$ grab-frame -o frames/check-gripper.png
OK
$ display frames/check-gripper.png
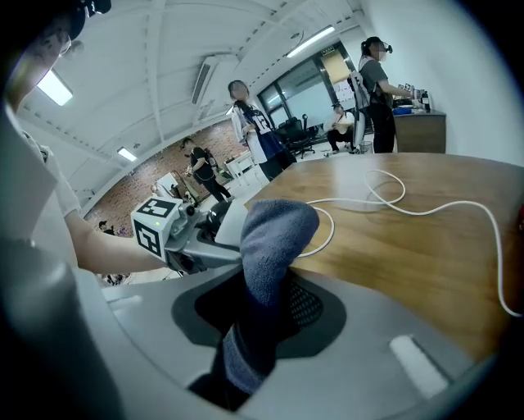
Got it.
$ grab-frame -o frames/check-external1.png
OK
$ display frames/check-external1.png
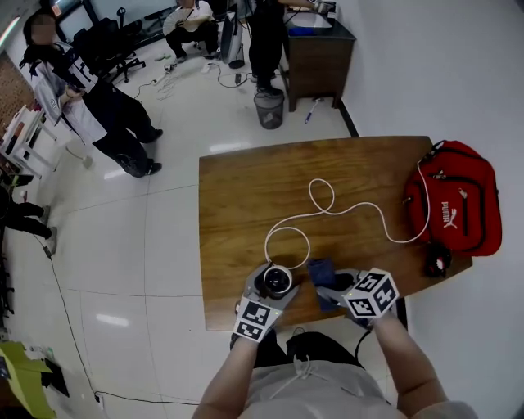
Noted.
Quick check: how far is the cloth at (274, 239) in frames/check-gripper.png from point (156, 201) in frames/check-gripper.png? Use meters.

0.21 meters

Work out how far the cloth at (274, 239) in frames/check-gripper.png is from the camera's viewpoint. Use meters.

0.08 meters

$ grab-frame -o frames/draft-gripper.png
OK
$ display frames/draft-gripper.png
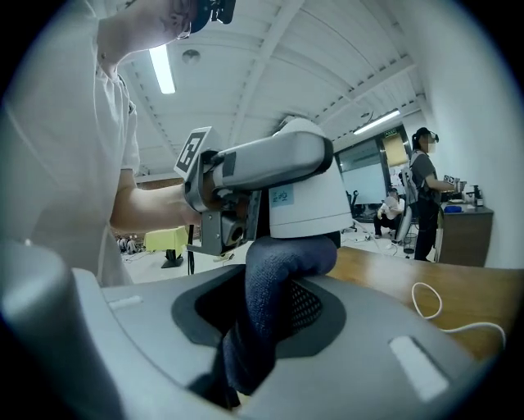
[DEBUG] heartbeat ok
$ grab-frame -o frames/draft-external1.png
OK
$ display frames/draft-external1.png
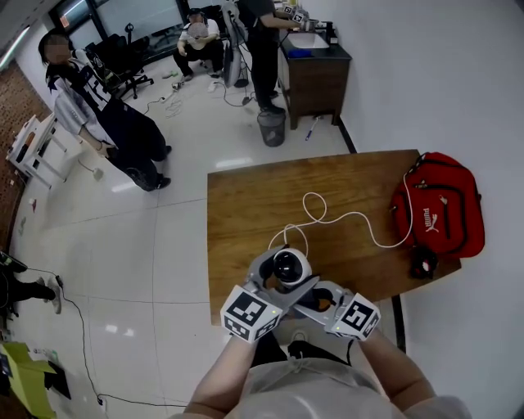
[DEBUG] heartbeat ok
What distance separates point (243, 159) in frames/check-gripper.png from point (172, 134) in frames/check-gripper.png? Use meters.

3.04 meters

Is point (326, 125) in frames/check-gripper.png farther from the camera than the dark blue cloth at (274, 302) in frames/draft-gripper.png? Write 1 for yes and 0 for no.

1

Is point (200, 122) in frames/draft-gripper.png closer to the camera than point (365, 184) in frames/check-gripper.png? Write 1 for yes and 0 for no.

0

